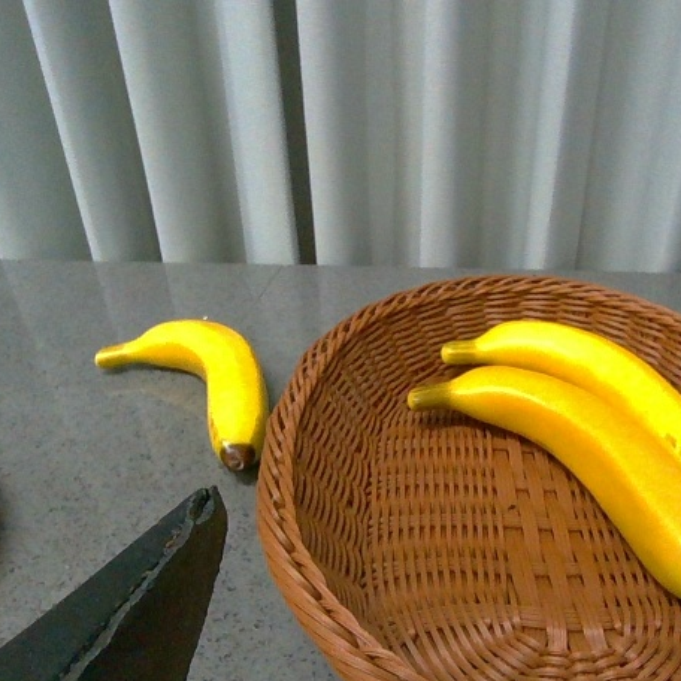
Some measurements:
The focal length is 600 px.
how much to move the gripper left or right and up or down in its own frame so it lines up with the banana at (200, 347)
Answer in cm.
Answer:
The alignment correction needed for the banana at (200, 347) in the tool frame is 14.6 centimeters left and 12.5 centimeters down.
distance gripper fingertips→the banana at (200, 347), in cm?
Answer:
The Euclidean distance from the gripper fingertips to the banana at (200, 347) is 34.4 centimeters.
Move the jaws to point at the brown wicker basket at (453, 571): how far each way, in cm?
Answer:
To line the gripper up with the brown wicker basket at (453, 571), it should move 1.6 centimeters right and 14.9 centimeters down.
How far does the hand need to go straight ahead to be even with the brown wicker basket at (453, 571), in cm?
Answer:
Projected onto the approach axis, the distance from the fingertips to the brown wicker basket at (453, 571) comes to 11.3 centimeters.
